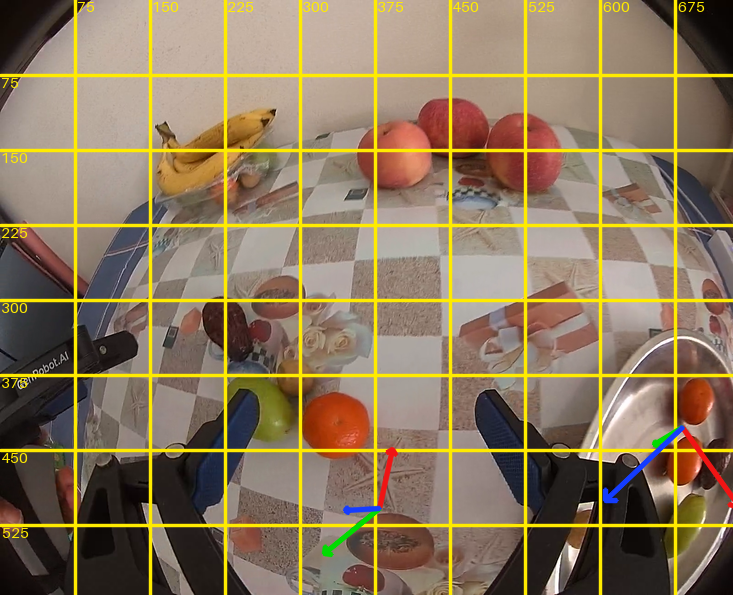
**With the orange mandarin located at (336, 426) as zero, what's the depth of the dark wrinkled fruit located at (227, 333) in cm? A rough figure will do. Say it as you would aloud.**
five centimetres

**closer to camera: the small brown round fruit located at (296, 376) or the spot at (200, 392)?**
the small brown round fruit located at (296, 376)

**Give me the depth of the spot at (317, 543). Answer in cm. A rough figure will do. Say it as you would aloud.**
thirteen centimetres

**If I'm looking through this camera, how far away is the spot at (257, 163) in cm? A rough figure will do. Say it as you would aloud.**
thirty centimetres

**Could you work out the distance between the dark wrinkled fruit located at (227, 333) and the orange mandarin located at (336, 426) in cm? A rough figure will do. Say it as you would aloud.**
eleven centimetres

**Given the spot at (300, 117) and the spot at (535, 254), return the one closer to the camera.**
the spot at (535, 254)

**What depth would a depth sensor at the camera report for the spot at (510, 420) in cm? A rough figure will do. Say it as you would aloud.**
eight centimetres

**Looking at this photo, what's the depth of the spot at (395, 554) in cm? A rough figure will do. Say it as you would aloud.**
twelve centimetres

